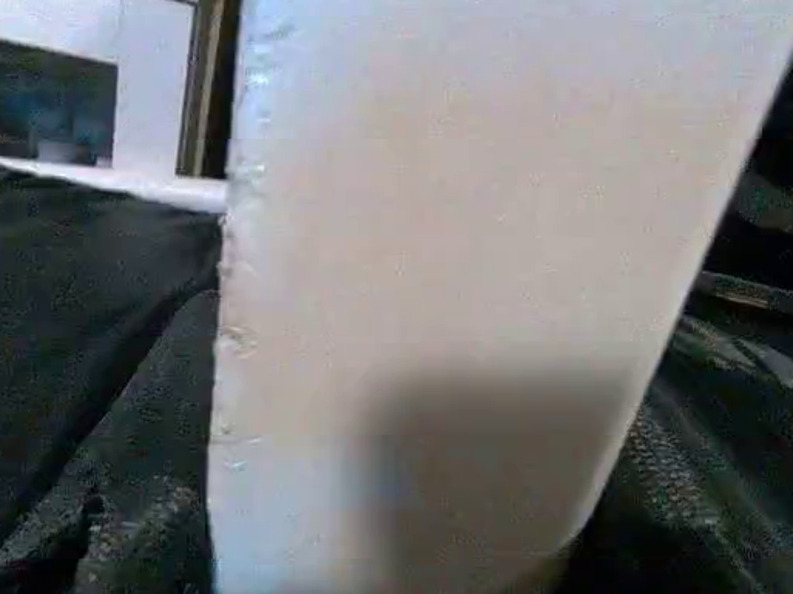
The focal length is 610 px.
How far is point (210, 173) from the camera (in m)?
0.590
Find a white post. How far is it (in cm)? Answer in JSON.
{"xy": [499, 116], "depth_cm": 4.9}
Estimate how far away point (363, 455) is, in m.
0.063
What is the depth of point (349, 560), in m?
0.068
